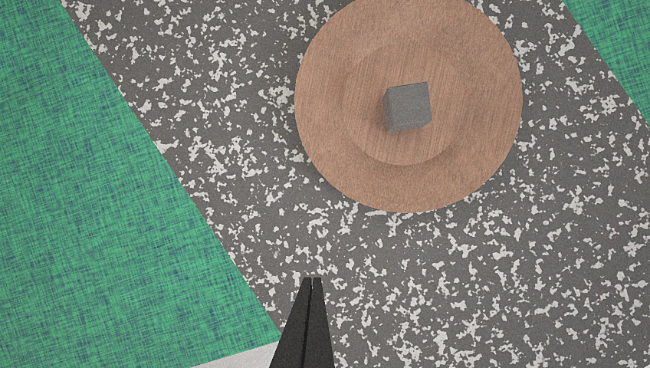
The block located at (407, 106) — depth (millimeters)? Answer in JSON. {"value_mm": 226}
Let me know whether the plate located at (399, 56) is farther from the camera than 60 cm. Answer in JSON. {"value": false}
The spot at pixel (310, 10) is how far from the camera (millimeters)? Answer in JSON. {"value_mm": 264}
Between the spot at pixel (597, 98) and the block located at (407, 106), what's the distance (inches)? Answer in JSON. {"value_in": 7}
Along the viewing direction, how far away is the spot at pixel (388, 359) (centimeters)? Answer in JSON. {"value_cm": 26}
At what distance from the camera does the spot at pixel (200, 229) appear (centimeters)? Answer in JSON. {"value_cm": 27}
